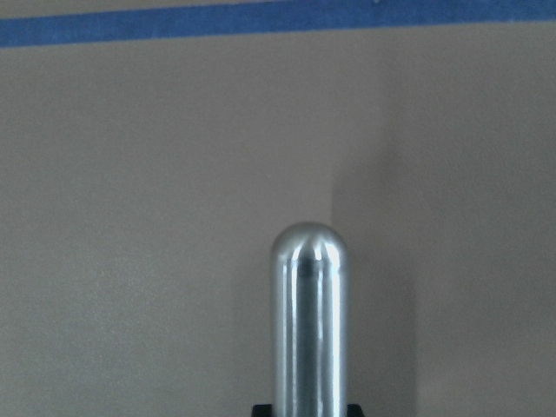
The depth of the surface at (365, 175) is 14.3 cm.
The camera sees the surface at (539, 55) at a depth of 12.5 cm.
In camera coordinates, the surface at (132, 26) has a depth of 14.2 cm.
